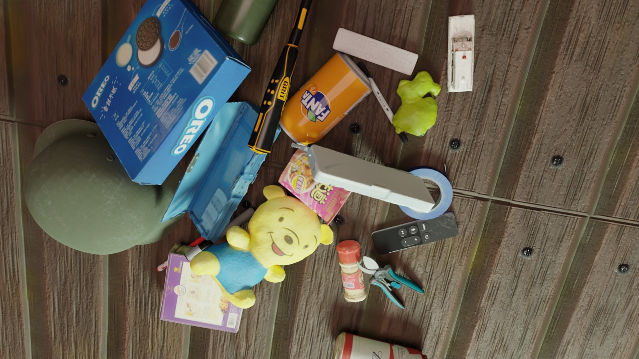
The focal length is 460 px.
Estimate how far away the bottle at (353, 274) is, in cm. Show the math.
Opposite edges: (347, 239), (355, 302)
True size ≈ 11.3 cm
Size in the image = sqrt((355 - 347)^2 + (302 - 239)^2) = 64 px
Distance = focal length * true size / size in the image = 460 * 11.3 / 64 = 81.2 cm
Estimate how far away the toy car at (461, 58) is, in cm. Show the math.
Opposite edges: (461, 15), (460, 92)
True size ≈ 11.6 cm
Size in the image = sqrt((461 - 460)^2 + (92 - 15)^2) = 77 px
Distance = focal length * true size / size in the image = 460 * 11.6 / 77 = 69.3 cm
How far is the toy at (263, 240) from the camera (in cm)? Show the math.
Opposite edges: (221, 291), (307, 206)
True size ≈ 20.4 cm
Size in the image = sqrt((307 - 221)^2 + (291 - 206)^2) = 121 px
Distance = focal length * true size / size in the image = 460 * 20.4 / 121 = 77.6 cm
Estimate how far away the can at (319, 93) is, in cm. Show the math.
Opposite edges: (358, 67), (289, 137)
True size ≈ 15.2 cm
Size in the image = sqrt((358 - 289)^2 + (137 - 67)^2) = 98 px
Distance = focal length * true size / size in the image = 460 * 15.2 / 98 = 71.3 cm
